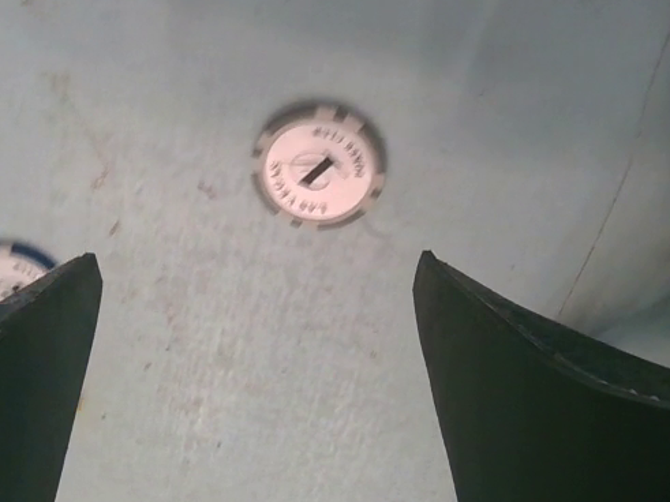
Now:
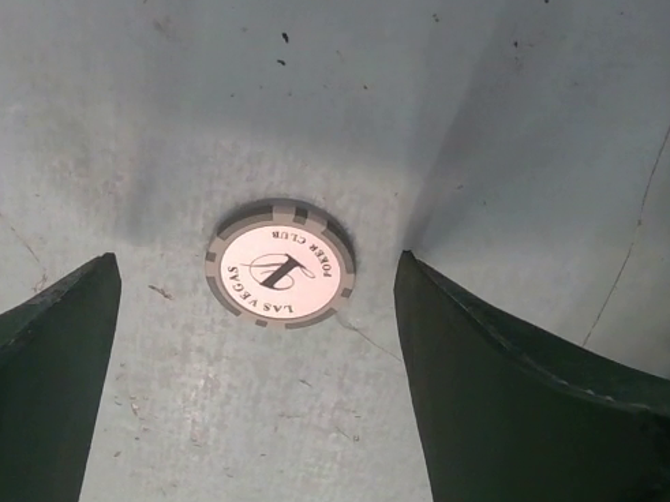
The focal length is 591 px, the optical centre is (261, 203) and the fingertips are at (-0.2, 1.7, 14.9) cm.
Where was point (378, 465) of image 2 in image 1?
[392, 386]
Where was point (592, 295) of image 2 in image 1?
[596, 205]
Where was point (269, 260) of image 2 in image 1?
[308, 158]
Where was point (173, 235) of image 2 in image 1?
[225, 132]
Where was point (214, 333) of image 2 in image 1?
[252, 235]
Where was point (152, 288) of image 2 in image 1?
[199, 188]
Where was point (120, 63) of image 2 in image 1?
out of view
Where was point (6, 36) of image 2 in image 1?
out of view
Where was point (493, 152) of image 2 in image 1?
[510, 60]
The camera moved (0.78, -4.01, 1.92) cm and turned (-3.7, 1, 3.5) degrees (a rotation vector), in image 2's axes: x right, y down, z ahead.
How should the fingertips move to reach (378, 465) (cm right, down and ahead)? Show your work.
Match in image 1: (392, 386)
Lens distortion: small
With the camera's turn undone = (392, 386) rotated by (3.7, -1, -3.5) degrees = (389, 337)
Shift in y = 337 - 465 = -128 px
Pixels from centre = 337 - 203 = 134 px
Depth = (focal length * move down - pixels from centre * move ahead) / shift = (591 * (-4.01) - 134 * 1.92) / (-128) = (-2369.91 - 257.28) / (-128) = -2627.19 / (-128) = 20.5 cm
Right of the camera = (x - centre x) * depth / focal length = (378 - 261) * 20.5 / 591 = 4.1 cm
Down from the camera = (y - centre y) * depth / focal length = (465 - 203) * 20.5 / 591 = 9.1 cm
From the fingertips = (right, down, depth) - fingertips = (4.1, 9.1, 20.5) - (-0.2, 1.7, 14.9) = (4.3, 7.4, 5.6) cm
Would closing now pinch that exact spot? no
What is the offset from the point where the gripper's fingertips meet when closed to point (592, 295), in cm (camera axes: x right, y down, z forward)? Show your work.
Match in image 1: (596, 205)
Lens distortion: small
With the camera's turn undone = (596, 205) rotated by (3.7, -1, -3.5) degrees = (582, 147)
Shift in y = 147 - 295 = -148 px
Pixels from centre = 147 - 203 = -56 px
Depth = (focal length * move down - pixels from centre * move ahead) / shift = (591 * (-4.01) - (-56) * 1.92) / (-148) = (-2369.91 - (-107.52)) / (-148) = -2262.39 / (-148) = 15.3 cm
Right of the camera = (x - centre x) * depth / focal length = (592 - 261) * 15.3 / 591 = 8.6 cm
Down from the camera = (y - centre y) * depth / focal length = (295 - 203) * 15.3 / 591 = 2.4 cm
From the fingertips = (right, down, depth) - fingertips = (8.6, 2.4, 15.3) - (-0.2, 1.7, 14.9) = (8.8, 0.7, 0.4) cm
Would closing now pinch that exact spot? no
